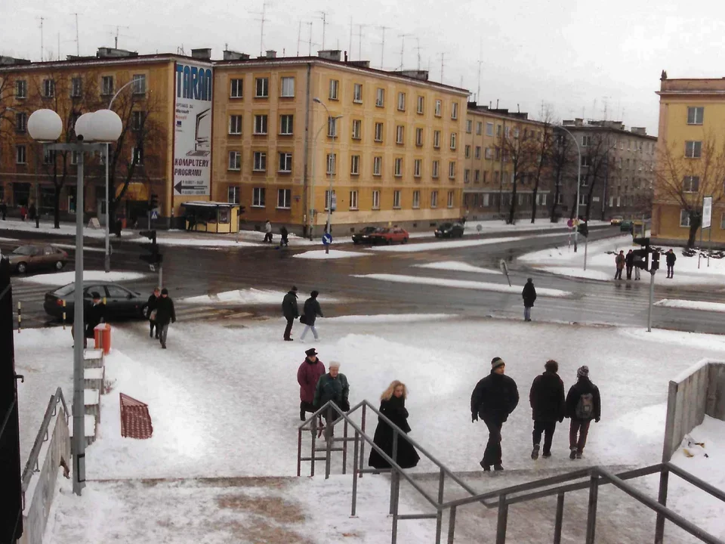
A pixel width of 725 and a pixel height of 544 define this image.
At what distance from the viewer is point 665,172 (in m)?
60.5

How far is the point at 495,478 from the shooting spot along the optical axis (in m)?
11.2

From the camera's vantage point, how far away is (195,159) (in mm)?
63080

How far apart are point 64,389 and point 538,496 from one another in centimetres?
1200

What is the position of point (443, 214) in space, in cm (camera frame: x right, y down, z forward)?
(732, -521, 7766)

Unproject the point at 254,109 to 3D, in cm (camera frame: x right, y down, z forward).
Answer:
(-786, -1181, 6256)

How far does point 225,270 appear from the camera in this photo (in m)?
39.0

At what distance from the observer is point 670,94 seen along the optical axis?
61.2 metres

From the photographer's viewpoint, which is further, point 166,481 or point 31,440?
point 31,440

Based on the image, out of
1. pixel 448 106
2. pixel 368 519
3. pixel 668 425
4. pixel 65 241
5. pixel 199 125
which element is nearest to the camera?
pixel 368 519

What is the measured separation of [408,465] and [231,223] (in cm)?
5120

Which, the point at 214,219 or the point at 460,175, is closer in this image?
the point at 214,219

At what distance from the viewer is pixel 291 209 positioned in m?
61.5

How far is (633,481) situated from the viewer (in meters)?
10.4

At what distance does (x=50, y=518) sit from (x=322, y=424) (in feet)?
18.3

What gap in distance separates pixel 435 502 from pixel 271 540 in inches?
64.2

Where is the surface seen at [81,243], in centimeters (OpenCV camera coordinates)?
(-357, -36, 1094)

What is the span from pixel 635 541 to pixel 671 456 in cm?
392

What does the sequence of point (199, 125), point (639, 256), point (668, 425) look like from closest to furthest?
point (668, 425)
point (639, 256)
point (199, 125)

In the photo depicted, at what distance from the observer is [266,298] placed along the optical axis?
31.0 meters

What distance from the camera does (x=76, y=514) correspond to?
8855 millimetres

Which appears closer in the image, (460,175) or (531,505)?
(531,505)

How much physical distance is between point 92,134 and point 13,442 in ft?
24.5
